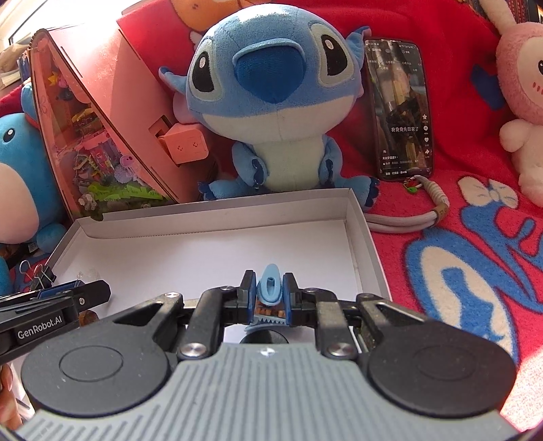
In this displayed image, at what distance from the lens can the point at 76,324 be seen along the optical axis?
10.5 cm

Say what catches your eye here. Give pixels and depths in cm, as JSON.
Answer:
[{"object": "shallow white cardboard box", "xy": [217, 221], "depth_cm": 21.7}, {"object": "phone", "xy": [399, 108], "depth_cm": 22.9}, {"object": "blue alien plush", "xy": [271, 101], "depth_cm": 15.7}]

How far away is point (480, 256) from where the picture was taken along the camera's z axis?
0.508 feet

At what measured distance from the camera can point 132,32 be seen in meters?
0.206

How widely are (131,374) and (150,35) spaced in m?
0.314

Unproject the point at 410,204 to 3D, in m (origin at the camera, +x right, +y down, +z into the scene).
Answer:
(0.138, -0.011, 0.219)

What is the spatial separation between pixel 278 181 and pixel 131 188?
14.4 cm

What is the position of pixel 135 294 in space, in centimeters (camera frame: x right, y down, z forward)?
(-11.1, 6.6, 18.3)

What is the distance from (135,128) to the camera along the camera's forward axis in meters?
0.192

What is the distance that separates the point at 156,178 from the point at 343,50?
189mm

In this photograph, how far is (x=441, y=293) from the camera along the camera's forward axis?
143 mm

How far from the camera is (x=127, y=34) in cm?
20.4

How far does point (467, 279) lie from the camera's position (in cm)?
14.4

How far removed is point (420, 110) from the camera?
0.228 m

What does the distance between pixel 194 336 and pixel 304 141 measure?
16.8cm

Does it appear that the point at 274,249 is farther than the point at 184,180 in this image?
No

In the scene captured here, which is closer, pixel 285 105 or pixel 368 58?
pixel 285 105
